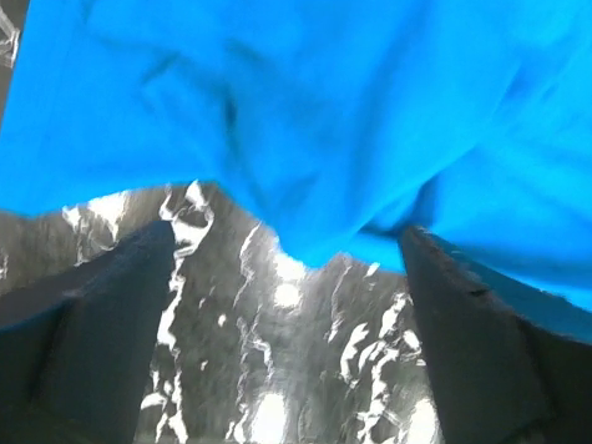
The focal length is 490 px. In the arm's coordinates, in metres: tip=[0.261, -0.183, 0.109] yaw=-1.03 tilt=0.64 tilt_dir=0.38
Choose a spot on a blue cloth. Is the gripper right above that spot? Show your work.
Blue cloth: pixel (544, 127)
Where the gripper would land: (270, 181)
Error right in the image ~ 0.136 m
Error up in the image ~ 0.023 m
Image right, in the arm's axes = (cos(yaw), sin(yaw)) = (cos(-1.03), sin(-1.03)) = (0.515, -0.857)
Image up, in the arm's axes = (-sin(yaw), cos(yaw)) = (0.857, 0.515)
Move = error right * image right + error up * image up = 0.136 * (0.515, -0.857) + 0.023 * (0.857, 0.515) = (0.090, -0.105) m
New position = tip + move = (0.261, -0.183) + (0.090, -0.105) = (0.351, -0.288) m
Distance to move = sqrt(0.090**2 + (-0.105)**2) = 0.138 m
Lined up (within 0.02 m)? 0.138 >= 0.02, so no
